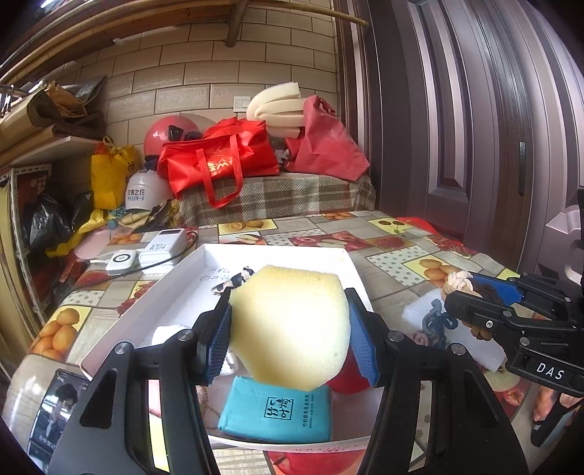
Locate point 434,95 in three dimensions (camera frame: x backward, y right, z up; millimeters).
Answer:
(-643, 605, 595)

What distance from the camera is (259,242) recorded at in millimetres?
500

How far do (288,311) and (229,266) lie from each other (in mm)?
295

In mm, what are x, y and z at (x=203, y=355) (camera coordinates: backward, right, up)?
(-69, -31, -42)

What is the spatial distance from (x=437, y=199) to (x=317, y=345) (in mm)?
920

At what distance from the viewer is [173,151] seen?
64.1 cm

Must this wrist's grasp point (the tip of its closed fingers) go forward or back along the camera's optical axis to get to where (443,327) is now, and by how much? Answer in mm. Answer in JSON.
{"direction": "forward", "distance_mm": 39}

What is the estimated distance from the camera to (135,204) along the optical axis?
69.1cm

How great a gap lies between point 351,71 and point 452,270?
38.74 inches

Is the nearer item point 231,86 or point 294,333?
point 294,333

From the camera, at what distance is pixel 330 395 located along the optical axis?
0.418 feet

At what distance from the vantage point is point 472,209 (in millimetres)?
599

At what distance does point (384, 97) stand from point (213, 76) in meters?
0.80

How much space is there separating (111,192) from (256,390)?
87.0 centimetres

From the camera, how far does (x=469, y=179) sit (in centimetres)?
60.1

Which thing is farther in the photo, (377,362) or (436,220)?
(436,220)

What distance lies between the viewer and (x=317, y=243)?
1.599 ft

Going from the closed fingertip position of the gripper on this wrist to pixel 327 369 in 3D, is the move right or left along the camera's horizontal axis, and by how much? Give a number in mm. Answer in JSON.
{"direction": "right", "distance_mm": 18}

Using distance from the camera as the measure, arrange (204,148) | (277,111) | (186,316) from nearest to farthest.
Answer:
(186,316), (204,148), (277,111)

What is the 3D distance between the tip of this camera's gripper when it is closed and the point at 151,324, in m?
0.20

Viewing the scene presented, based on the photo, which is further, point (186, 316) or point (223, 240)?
point (223, 240)

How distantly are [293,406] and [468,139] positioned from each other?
917 millimetres

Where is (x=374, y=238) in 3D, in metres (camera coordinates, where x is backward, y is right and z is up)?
(-0.518, 0.207, 0.001)

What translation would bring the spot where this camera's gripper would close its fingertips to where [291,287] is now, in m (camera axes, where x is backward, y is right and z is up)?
(0.024, 0.001, 0.011)

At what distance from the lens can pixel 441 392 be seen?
51 millimetres

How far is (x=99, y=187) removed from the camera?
1.991 feet

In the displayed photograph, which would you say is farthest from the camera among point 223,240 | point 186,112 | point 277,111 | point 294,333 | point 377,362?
point 186,112
